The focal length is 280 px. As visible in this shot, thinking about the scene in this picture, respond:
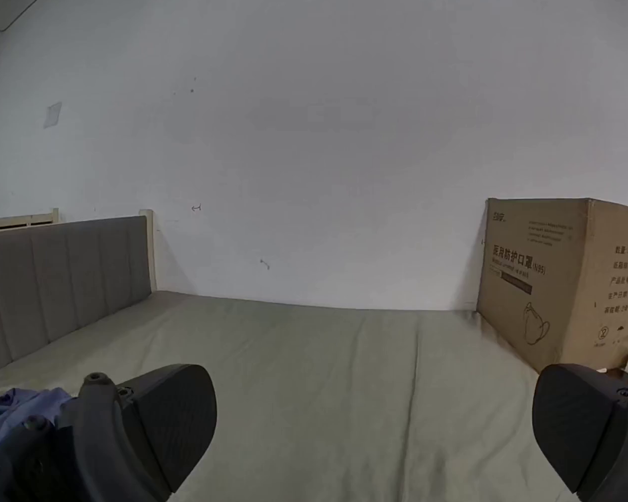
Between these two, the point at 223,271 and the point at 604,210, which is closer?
the point at 604,210

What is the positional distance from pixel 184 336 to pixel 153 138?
93.4cm

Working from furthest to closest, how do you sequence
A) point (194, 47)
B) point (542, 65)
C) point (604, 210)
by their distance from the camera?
1. point (194, 47)
2. point (542, 65)
3. point (604, 210)

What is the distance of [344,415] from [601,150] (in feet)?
5.117

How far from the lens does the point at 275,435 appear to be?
18.45 inches

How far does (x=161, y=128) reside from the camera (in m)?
1.169

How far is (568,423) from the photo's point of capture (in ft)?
0.172

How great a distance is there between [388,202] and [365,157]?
19.8cm

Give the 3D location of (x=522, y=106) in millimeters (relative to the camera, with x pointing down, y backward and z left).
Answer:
(-631, -885, -872)

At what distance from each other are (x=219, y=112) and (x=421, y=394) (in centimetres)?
126.0

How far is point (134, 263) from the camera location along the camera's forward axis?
1110 mm

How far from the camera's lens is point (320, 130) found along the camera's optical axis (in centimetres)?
106.5

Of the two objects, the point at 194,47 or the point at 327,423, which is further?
the point at 194,47

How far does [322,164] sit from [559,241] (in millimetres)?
869

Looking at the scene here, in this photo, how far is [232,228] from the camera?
3.892ft

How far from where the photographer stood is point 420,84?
0.965 m

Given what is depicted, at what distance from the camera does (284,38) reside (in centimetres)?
101.9

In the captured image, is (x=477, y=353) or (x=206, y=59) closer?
(x=477, y=353)

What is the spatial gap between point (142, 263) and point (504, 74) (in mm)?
1813

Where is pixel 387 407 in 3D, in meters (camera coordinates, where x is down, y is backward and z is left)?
(0.339, -0.540, -0.144)

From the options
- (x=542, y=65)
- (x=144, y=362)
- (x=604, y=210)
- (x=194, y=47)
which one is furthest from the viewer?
(x=194, y=47)

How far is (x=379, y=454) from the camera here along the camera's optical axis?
41.0cm

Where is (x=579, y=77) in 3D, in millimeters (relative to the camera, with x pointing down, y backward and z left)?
(-854, -769, -1243)
